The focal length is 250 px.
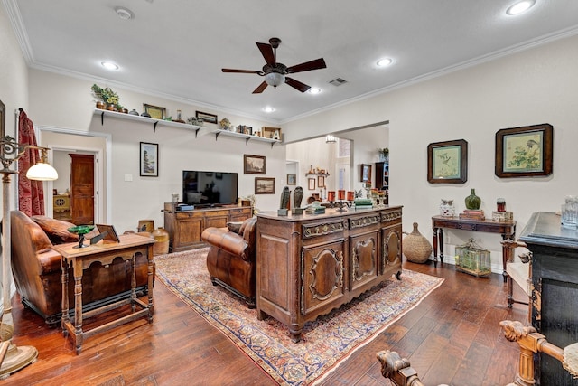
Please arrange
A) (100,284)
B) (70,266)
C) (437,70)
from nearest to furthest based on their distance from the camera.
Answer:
(70,266) < (100,284) < (437,70)

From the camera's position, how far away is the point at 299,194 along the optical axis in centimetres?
233

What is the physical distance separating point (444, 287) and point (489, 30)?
3059 mm

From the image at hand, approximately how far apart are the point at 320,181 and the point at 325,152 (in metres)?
1.14

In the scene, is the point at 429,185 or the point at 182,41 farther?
the point at 429,185

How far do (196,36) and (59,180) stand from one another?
7347mm

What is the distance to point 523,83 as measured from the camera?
3299 millimetres

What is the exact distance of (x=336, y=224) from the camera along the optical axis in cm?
224

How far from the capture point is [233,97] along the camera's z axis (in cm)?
517

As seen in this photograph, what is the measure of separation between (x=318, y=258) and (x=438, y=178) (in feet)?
9.79

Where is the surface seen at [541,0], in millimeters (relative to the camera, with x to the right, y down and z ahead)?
(2470, -1882, 2486)

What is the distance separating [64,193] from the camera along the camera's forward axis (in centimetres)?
745

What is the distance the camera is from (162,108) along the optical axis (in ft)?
16.3

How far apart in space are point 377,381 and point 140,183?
482 centimetres

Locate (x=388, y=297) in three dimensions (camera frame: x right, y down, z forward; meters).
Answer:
(1.08, 1.14, 2.76)

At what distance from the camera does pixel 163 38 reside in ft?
10.4

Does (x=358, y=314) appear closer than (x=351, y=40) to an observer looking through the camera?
Yes

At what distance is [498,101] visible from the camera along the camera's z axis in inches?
137

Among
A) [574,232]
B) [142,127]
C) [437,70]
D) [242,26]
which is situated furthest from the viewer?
[142,127]

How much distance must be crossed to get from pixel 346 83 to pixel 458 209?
9.00ft

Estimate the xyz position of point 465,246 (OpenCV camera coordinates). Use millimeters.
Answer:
(2553, 770, 3674)

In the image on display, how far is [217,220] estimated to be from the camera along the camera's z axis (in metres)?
5.12

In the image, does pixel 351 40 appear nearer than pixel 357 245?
No
